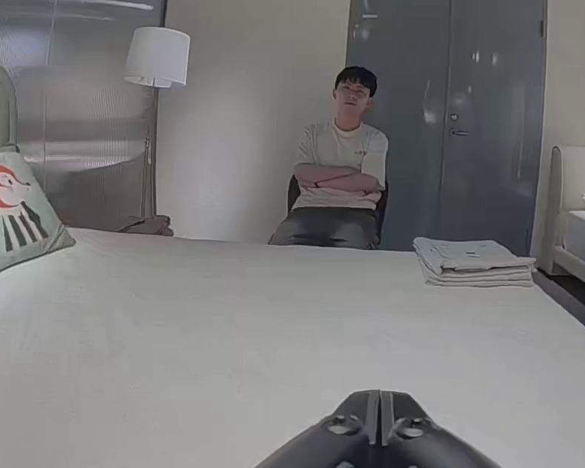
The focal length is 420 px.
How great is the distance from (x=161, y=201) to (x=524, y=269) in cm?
260.2

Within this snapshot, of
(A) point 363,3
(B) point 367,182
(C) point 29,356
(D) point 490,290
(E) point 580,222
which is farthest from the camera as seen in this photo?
(A) point 363,3

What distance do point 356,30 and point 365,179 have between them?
140.0 centimetres

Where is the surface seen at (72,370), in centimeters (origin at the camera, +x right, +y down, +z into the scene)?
(-35.4, 21.2, 60.6)

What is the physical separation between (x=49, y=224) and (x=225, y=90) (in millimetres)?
1899

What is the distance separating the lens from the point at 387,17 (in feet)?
8.533

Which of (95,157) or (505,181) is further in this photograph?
(505,181)

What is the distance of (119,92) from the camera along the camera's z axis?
2483mm

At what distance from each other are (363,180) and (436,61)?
137.1cm

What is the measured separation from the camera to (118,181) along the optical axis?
2.605 m

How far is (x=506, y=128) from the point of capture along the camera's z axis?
262.5 centimetres

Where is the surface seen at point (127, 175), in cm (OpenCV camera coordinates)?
(-110.4, -36.4, 269.6)

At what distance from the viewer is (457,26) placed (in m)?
2.535

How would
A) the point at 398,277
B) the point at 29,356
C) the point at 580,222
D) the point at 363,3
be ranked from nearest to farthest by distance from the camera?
1. the point at 29,356
2. the point at 398,277
3. the point at 580,222
4. the point at 363,3

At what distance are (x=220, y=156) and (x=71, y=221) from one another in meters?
1.145

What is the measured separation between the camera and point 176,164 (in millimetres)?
2980

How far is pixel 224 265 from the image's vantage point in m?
1.173

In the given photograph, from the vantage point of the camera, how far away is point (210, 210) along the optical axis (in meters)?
3.010

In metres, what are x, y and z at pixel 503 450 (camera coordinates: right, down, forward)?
(0.236, 0.265, 0.420)

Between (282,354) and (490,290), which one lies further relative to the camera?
(490,290)

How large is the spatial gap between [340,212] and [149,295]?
1000mm

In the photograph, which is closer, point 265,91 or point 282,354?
point 282,354

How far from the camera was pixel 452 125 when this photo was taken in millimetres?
2687
